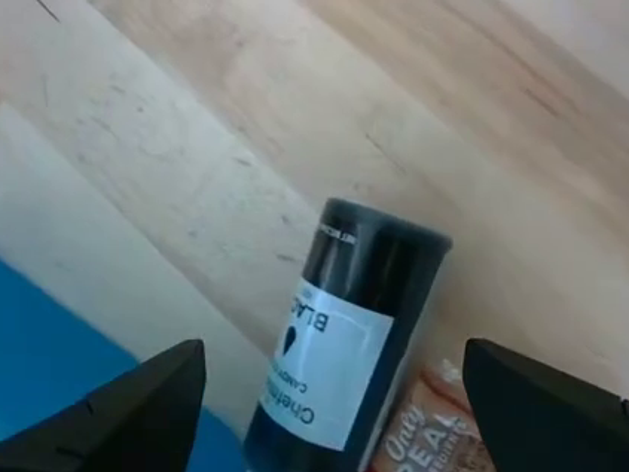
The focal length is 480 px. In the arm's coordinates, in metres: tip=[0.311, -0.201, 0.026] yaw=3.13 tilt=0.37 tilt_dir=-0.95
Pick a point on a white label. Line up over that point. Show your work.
White label: at (336, 359)
Going straight down, the gripper lands at: (342, 348)
Gap right in the image ≈ -0.002 m
Gap up in the image ≈ -0.003 m
Image right, in the arm's axes = (cos(yaw), sin(yaw)) = (cos(3.13), sin(3.13)) = (-1.000, 0.012)
Image up, in the arm's axes = (-sin(yaw), cos(yaw)) = (-0.012, -1.000)
Move = gap right × image right + gap up × image up = -0.002 × (-1.000, 0.012) + (-0.003) × (-0.012, -1.000) = (0.002, 0.003) m
Goal = tip + move = (0.311, -0.201) + (0.002, 0.003) = (0.313, -0.198) m
Distance to move = √(0.002² + 0.003²) = 0.004 m
Lined up before the move (within 0.02 m)? 0.004 < 0.02, so yes
